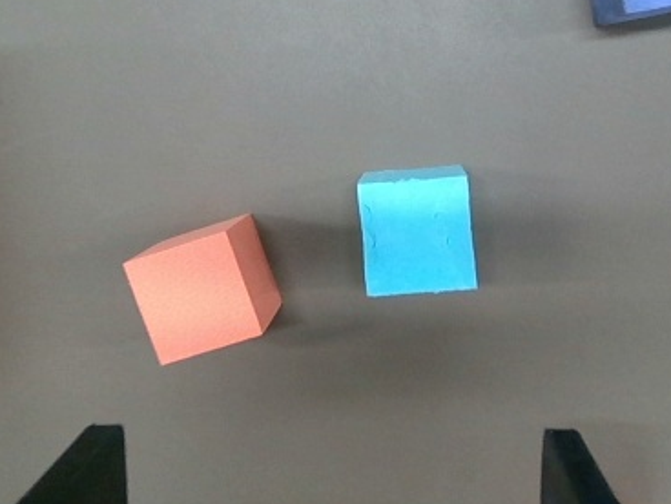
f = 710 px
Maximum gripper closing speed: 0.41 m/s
<question>How much left-right adjustment before the fingers are lined up with the orange cube near <203, 289>, in inches?</question>
<answer>left: 3.3</answer>
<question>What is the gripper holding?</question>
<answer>Nothing.</answer>
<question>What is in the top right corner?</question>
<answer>It is a dark blue block-like object, only partly in view.</answer>
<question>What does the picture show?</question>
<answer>An orange cube and a bright blue cube sit on a plain grey surface, with dark gripper tips at the bottom and part of a darker blue object in the top right corner.</answer>
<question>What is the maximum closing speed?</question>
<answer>0.41 m/s</answer>
<question>Determine the axial distance between the fingertips and the orange cube near <203, 289>. Give it in inches. Just the number.</question>
<answer>8.2</answer>
